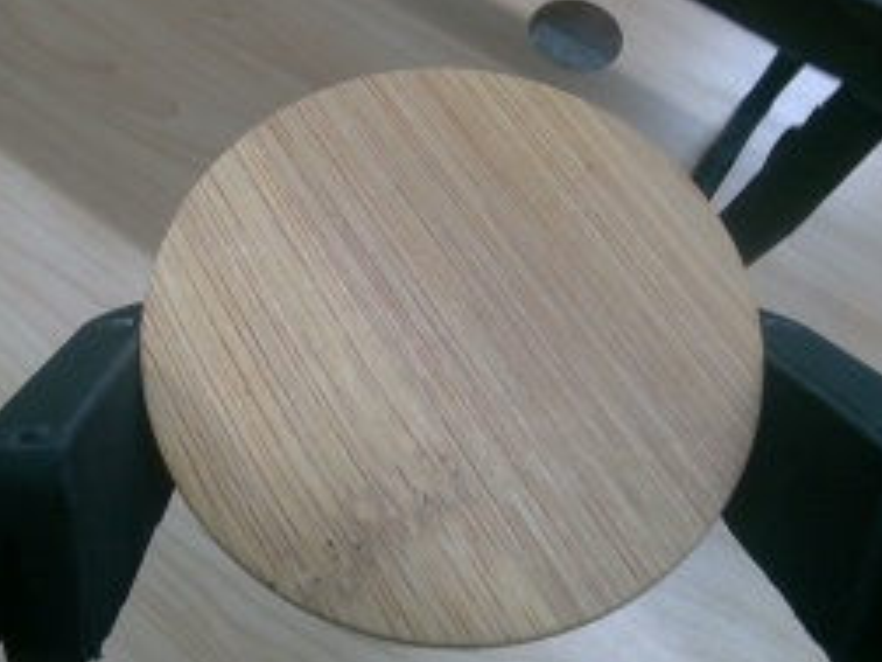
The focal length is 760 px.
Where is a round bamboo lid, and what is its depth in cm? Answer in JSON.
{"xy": [456, 341], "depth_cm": 8.1}
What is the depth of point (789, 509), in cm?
8.1
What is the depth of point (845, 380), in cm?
7.7
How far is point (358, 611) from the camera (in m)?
0.07
